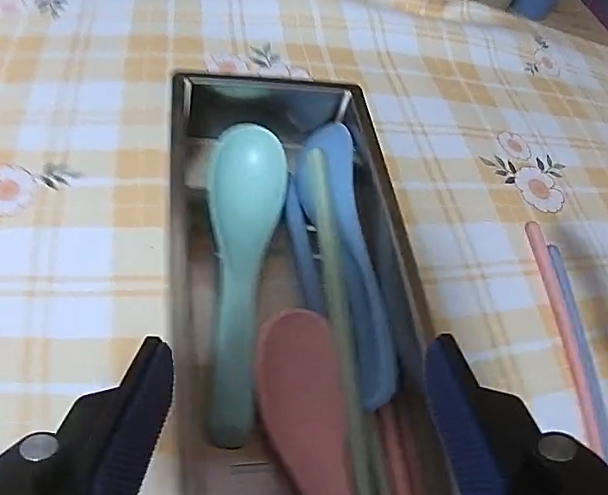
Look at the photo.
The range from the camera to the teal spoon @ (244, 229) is 231mm.
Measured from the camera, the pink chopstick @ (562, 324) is 260mm away.
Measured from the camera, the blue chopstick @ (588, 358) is 251mm away.
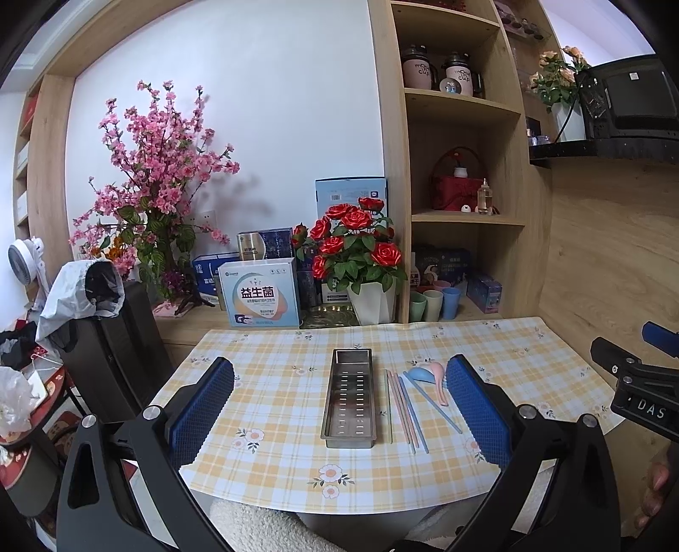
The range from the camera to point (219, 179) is 1029mm.
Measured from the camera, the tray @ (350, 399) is 533mm away.
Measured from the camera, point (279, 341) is 780mm away.
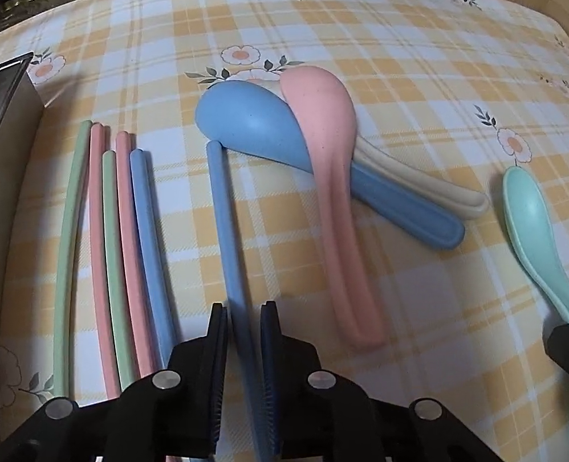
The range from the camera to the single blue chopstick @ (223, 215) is 149mm.
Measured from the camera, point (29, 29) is 243mm away.
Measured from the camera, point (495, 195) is 172mm away.
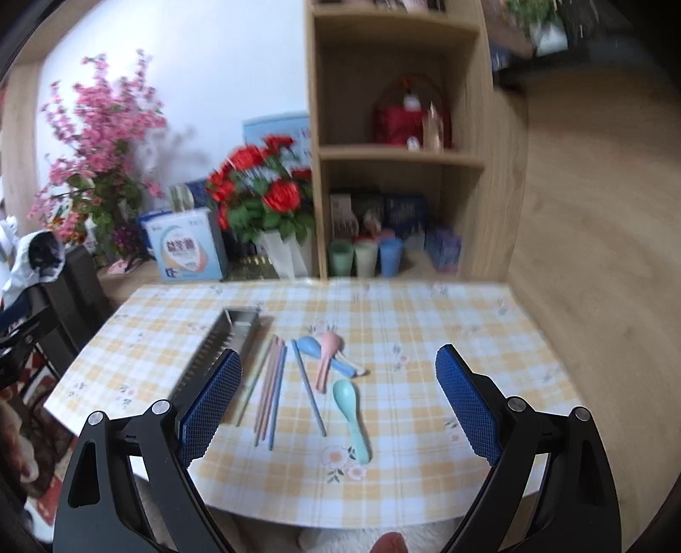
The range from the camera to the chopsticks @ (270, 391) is 417mm.
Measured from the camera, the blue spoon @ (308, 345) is 499mm away.
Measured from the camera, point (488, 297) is 625mm away.
